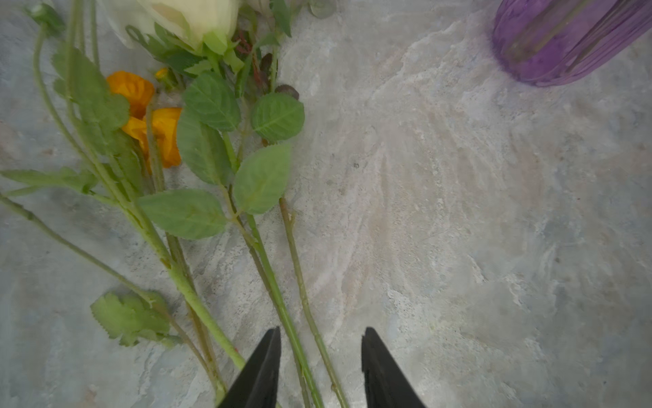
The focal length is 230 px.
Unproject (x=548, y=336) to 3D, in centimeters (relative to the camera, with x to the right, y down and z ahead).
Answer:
(20.1, 10.4, 19.9)

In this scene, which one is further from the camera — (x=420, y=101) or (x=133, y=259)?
(x=420, y=101)

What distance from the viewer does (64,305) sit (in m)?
0.176

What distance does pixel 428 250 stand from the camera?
0.202 metres

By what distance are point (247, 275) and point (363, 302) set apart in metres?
0.100

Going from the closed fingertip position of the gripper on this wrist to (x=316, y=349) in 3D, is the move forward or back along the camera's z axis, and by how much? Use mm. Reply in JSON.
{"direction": "forward", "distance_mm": 90}

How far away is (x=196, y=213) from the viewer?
157 mm

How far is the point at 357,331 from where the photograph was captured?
0.617 feet

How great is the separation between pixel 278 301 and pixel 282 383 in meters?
0.064

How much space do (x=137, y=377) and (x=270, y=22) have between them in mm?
306

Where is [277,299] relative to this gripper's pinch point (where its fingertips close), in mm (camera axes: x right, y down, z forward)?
(-31, 12, 75)

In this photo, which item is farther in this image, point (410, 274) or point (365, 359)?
point (410, 274)

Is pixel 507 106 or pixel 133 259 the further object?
pixel 507 106

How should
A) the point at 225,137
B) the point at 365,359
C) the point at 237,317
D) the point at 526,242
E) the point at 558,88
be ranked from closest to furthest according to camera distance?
the point at 365,359, the point at 225,137, the point at 237,317, the point at 526,242, the point at 558,88

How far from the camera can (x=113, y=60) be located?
208 mm

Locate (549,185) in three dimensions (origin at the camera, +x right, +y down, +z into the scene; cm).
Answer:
(22.2, -2.2, 22.0)

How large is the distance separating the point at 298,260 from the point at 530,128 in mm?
259

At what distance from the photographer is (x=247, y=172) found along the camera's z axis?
0.522 feet

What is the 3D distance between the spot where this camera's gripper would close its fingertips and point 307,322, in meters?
0.099

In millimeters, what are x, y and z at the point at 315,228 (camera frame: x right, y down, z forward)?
(-5, 16, 197)

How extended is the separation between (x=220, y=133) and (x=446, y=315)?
22.6 cm

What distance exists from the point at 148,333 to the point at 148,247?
0.203ft

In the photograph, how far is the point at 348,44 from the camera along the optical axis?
0.225 m

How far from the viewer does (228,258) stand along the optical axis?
189 mm

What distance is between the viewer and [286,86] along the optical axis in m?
0.205

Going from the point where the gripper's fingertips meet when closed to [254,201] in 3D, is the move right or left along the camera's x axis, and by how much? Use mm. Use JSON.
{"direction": "left", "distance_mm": 46}

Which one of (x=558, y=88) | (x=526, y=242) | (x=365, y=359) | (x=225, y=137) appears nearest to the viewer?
(x=365, y=359)
